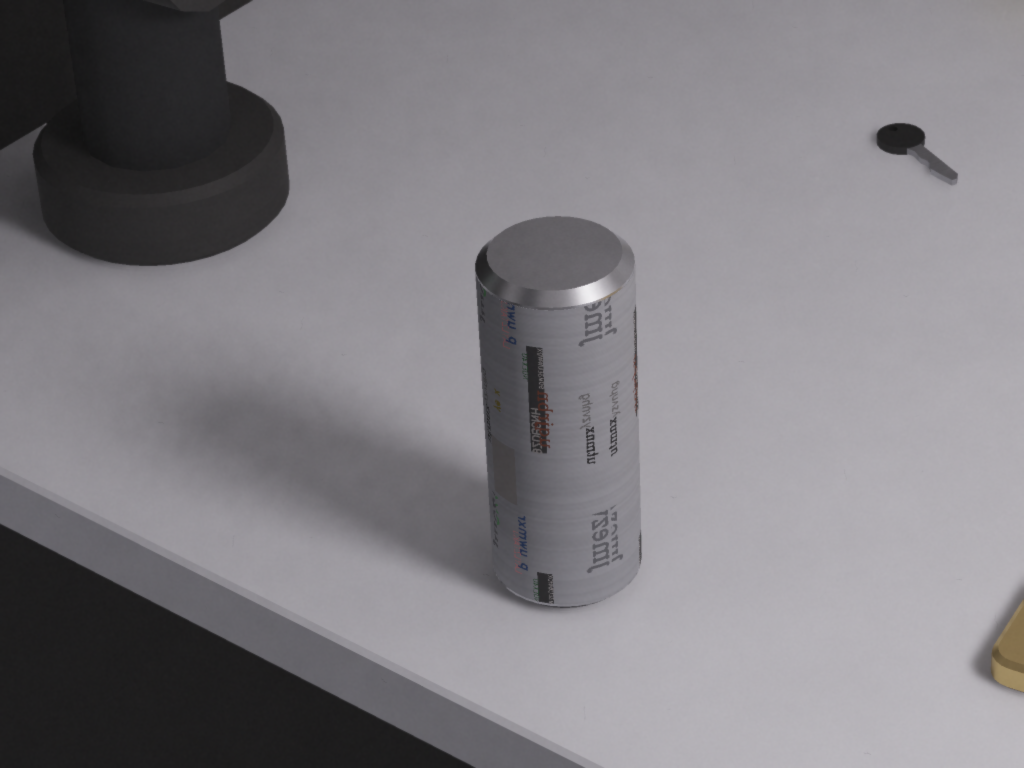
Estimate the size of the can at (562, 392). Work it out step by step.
Real size ≈ 13.9 cm
Edge pixels: (552, 216), (575, 606)
Apparent size = √((575 - 552)² + (606 - 216)²) = 391 px
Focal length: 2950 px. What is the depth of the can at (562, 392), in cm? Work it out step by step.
Distance from the camera = focal length · real size / apparent size = 2950 · 13.9 / 391 = 104.9 cm
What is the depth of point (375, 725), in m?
1.721
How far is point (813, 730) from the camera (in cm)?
97.8
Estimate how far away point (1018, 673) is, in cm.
98.2
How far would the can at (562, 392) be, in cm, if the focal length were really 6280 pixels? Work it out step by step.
Distance from the camera = focal length · real size / apparent size = 6280 · 13.9 / 391 = 223.3 cm
